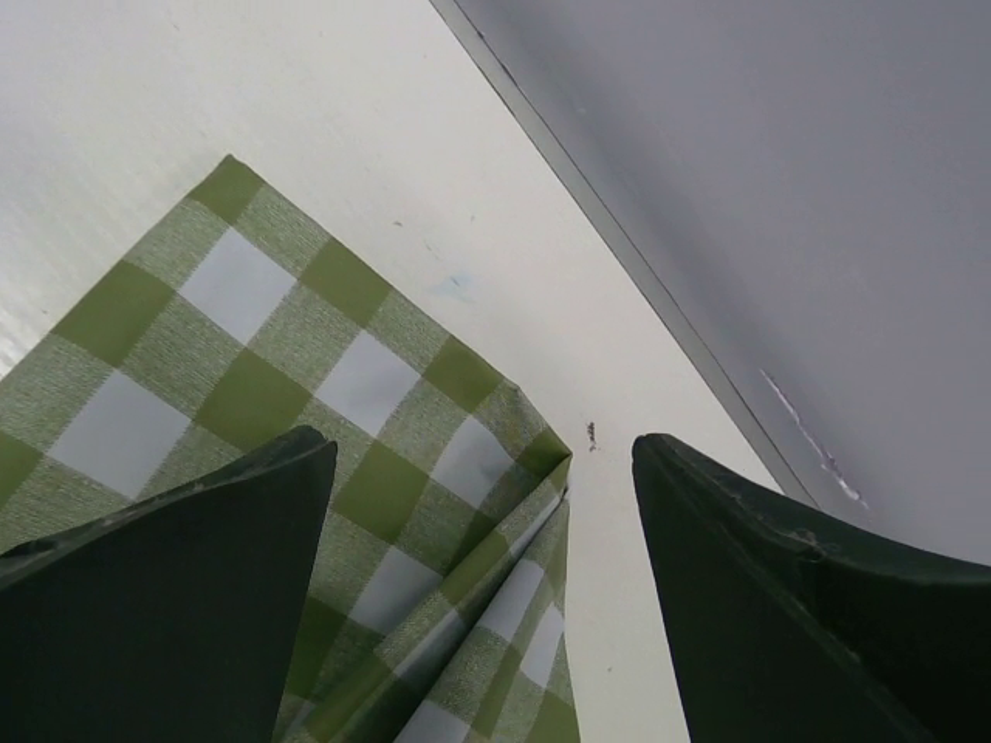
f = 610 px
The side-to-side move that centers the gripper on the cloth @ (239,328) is 2.7in to the left.
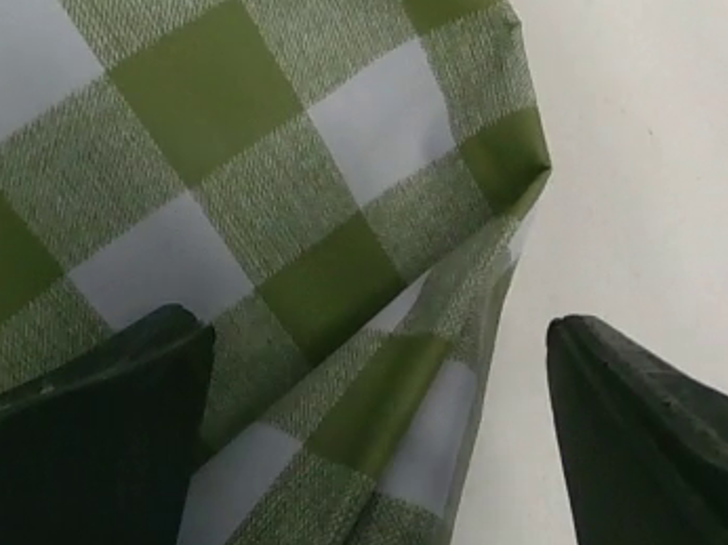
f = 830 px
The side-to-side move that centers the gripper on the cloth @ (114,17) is 1.5in to the left.
